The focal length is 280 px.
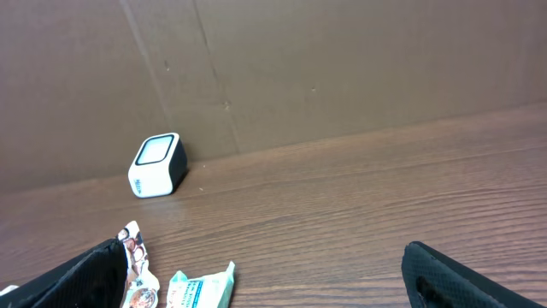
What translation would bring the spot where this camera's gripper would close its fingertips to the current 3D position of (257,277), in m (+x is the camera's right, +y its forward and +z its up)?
(-0.015, 0.225, -0.110)

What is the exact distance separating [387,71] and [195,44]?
0.389 metres

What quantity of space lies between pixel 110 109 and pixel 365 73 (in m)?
0.574

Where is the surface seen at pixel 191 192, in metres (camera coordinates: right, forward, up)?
(-0.156, 0.542, -0.077)

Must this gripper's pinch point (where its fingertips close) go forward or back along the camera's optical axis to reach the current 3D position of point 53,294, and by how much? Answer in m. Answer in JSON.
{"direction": "back", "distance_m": 0.031}

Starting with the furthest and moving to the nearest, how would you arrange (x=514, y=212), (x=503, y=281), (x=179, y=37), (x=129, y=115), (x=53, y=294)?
(x=129, y=115) → (x=179, y=37) → (x=514, y=212) → (x=503, y=281) → (x=53, y=294)

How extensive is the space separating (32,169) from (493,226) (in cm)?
100.2

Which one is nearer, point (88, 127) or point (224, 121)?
point (224, 121)

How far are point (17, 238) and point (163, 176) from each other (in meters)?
0.308

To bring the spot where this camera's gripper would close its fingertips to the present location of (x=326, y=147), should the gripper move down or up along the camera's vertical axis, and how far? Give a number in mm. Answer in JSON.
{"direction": "up", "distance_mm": 46}

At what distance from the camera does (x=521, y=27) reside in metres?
0.491

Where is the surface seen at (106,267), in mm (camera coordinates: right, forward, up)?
(-50, 83, -35)

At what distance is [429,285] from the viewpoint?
3.14 inches

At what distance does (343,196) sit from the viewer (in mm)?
422

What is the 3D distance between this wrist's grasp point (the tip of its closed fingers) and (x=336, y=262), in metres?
0.249

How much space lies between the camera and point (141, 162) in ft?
1.817

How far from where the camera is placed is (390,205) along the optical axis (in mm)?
379

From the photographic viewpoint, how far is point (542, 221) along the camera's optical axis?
30.1 cm

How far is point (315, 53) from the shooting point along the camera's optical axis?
1.789 feet

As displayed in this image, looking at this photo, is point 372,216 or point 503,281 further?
point 372,216

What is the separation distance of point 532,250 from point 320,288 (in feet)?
0.697

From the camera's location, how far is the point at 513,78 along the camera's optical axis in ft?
1.736

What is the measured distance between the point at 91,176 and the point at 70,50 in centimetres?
32.4

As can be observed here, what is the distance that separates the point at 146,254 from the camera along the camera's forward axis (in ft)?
1.195

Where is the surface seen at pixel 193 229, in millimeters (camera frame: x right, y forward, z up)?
(-121, 431, -120)

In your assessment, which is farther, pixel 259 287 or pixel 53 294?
pixel 259 287

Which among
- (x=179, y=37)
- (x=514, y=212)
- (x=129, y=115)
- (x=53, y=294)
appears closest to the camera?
(x=53, y=294)
